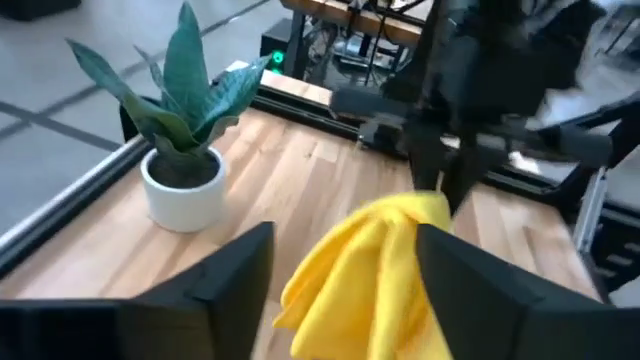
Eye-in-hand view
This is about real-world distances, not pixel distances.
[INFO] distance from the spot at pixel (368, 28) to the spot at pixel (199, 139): 133.3 centimetres.
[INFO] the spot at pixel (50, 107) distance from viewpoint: 180.8 centimetres.
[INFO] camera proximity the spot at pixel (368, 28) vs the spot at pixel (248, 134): The spot at pixel (248, 134).
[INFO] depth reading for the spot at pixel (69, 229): 38.2 centimetres.
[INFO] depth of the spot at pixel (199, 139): 35.5 centimetres.
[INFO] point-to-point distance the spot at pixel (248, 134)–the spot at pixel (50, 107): 187.9 centimetres.
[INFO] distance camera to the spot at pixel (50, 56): 217.7 centimetres.
